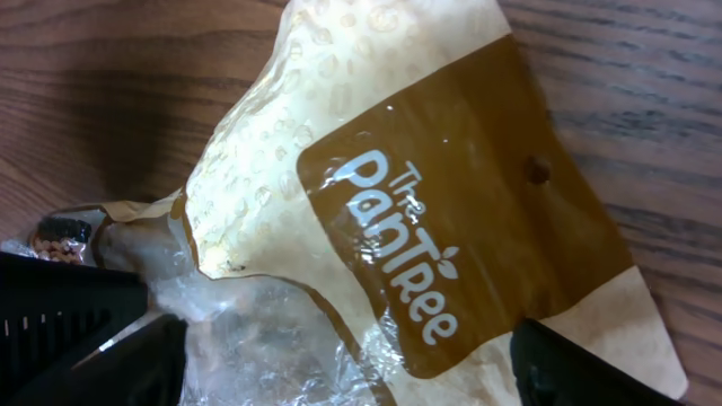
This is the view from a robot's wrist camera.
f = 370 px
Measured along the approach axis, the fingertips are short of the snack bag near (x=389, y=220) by 15mm.
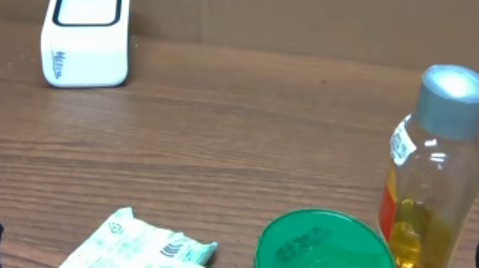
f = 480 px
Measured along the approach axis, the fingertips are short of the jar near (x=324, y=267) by 82mm.
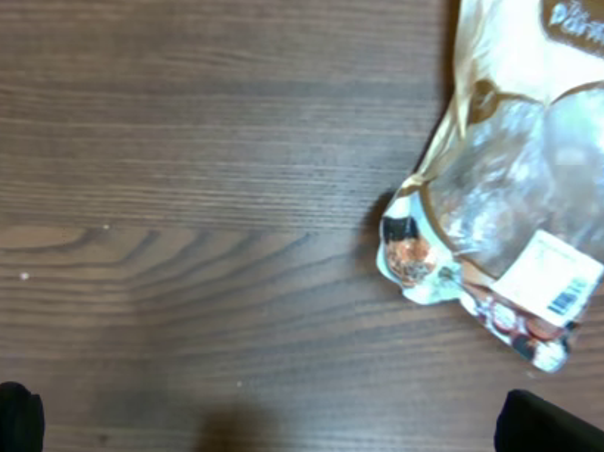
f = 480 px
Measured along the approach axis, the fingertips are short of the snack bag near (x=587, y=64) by 198mm.
